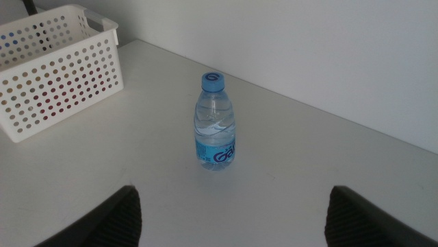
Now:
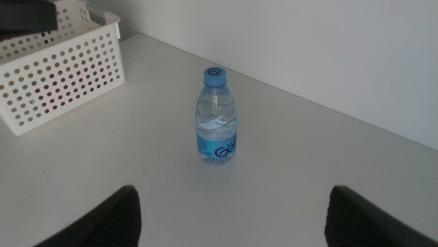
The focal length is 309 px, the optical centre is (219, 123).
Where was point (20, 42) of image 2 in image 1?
[19, 49]
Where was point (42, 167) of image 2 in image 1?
[41, 174]
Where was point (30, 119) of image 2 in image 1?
[28, 125]
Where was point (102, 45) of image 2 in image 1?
[101, 51]
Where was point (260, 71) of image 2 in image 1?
[258, 76]
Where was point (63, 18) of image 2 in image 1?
[61, 25]
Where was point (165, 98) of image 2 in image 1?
[163, 103]
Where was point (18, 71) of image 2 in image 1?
[16, 78]
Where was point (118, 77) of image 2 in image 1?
[116, 83]
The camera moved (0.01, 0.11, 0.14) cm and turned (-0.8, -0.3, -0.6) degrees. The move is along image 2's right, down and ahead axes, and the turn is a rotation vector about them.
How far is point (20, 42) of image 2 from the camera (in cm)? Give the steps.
Same point in image 1: (19, 49)
Lens distortion: small
Without the rotation = (19, 49) rotated by (0.8, 0.3, 0.6) degrees = (21, 43)
Disparity in x = 21 − 20 = 1 px, too small to triangulate
Depth by eye ≈ 64.4 cm
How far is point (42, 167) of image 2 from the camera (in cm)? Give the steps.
Same point in image 1: (41, 174)
Lens distortion: small
Without the rotation = (41, 174) rotated by (0.8, 0.3, 0.6) degrees = (43, 168)
Disparity in x = 43 − 42 = 1 px, too small to triangulate
Depth by eye ≈ 51.5 cm
